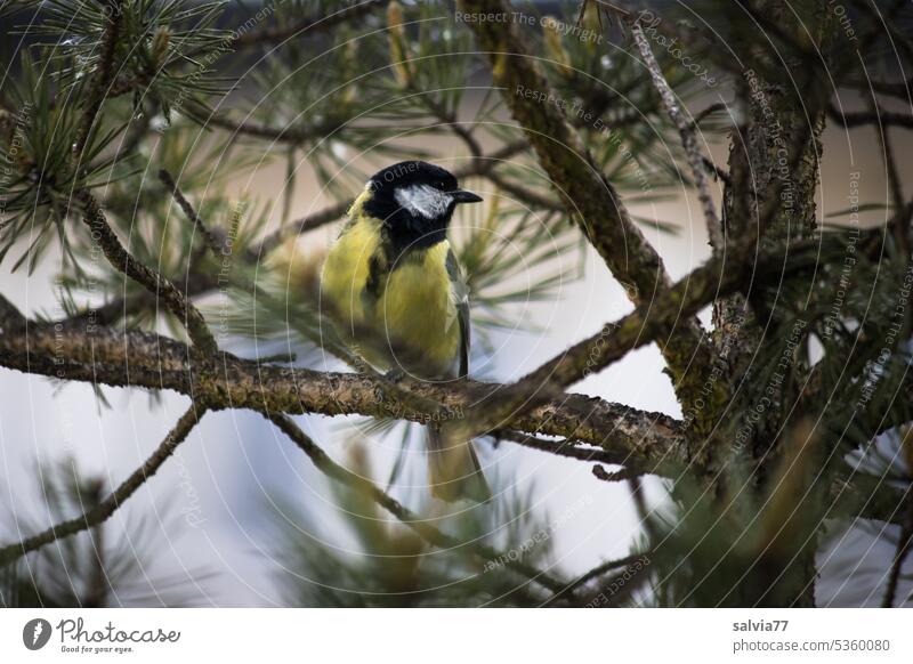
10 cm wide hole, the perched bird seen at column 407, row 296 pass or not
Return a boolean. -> True
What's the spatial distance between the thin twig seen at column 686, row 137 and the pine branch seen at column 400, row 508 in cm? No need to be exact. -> 14
